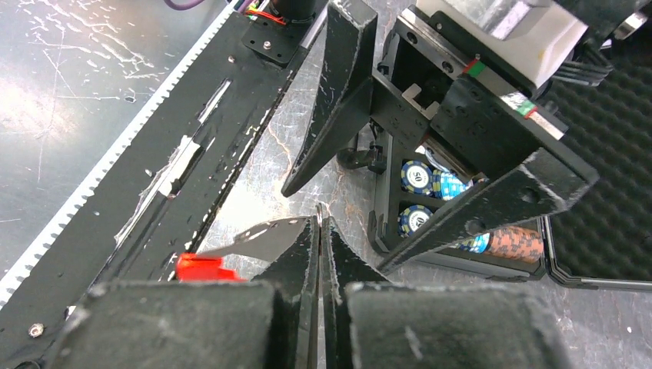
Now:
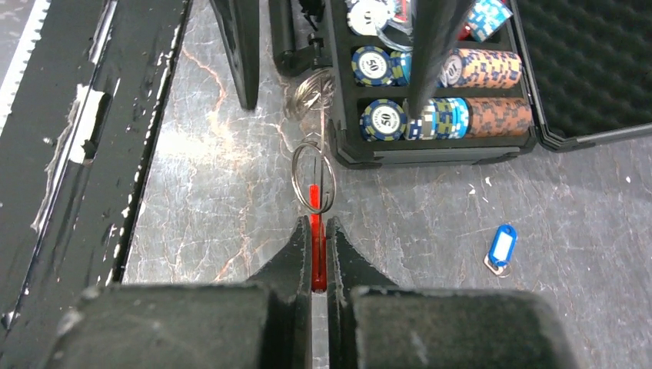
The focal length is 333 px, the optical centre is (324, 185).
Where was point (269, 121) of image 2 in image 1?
[321, 199]
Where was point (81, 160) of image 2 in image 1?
[167, 193]
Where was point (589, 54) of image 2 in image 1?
[597, 209]
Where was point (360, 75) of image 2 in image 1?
[406, 182]
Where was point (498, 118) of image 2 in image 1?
[514, 244]
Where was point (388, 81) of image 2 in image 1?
[427, 192]
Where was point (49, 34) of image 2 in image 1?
[175, 95]
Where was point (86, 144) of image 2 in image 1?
[175, 182]
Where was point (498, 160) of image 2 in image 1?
[509, 280]
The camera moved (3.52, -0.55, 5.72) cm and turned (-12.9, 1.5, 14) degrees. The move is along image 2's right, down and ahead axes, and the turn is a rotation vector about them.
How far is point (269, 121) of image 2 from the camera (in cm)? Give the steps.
Match in image 1: (321, 199)
Lens distortion: small
Without the rotation = (321, 199) rotated by (12.9, -1.5, -14) degrees = (306, 125)
Shift in x = 306 - 269 = 37 px
Pixels from centre = 306 - 324 = -18 px
Depth = (focal length · move right - pixels from centre · move ahead) / shift = (333 · 3.52 - (-18) · 5.72) / 37 = (1172.16 - (-102.96)) / 37 = 1275.12 / 37 = 34.5 cm
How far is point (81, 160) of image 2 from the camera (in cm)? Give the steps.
Match in image 1: (167, 193)
Lens distortion: small
Without the rotation = (167, 193) rotated by (12.9, -1.5, -14) degrees = (153, 158)
Shift in x = 153 - 81 = 72 px
Pixels from centre = 153 - 324 = -171 px
Depth = (focal length · move right - pixels from centre · move ahead) / shift = (333 · 3.52 - (-171) · 5.72) / 72 = (1172.16 - (-978.12)) / 72 = 2150.28 / 72 = 29.9 cm
